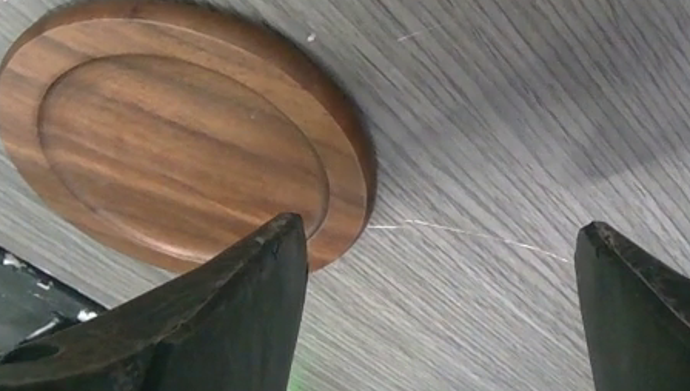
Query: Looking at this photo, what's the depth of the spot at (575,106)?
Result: 13.9 cm
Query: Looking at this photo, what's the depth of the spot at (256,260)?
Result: 11.8 cm
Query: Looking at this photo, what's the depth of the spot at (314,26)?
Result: 13.8 cm
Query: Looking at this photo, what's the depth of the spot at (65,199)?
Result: 18.7 cm
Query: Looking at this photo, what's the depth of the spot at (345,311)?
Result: 21.5 cm
